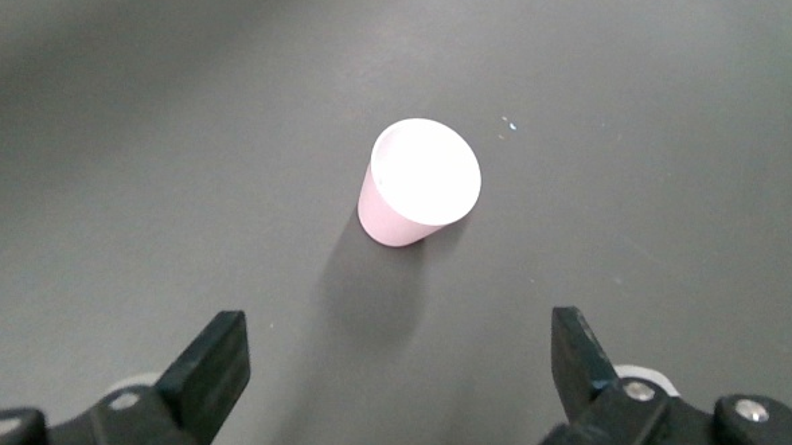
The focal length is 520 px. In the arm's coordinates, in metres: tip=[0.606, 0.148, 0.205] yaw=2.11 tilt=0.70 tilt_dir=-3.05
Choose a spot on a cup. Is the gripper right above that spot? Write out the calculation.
Cup: pixel (422, 178)
Where the gripper would land: (313, 398)
Gap right in the picture ≈ 0.052 m
Gap up in the picture ≈ 0.134 m
Picture right, in the arm's axes = (cos(yaw), sin(yaw)) = (cos(2.11), sin(2.11)) = (-0.513, 0.858)
Picture up, in the arm's axes = (-sin(yaw), cos(yaw)) = (-0.858, -0.513)
Move = gap right · picture right + gap up · picture up = 0.052 · (-0.513, 0.858) + 0.134 · (-0.858, -0.513) = (-0.142, -0.024) m
Target = tip + move = (0.606, 0.148) + (-0.142, -0.024) = (0.464, 0.124) m
Distance to move = √((-0.142)² + (-0.024)²) = 0.144 m
Lined up (within 0.02 m)? 0.144 ≥ 0.02, so no
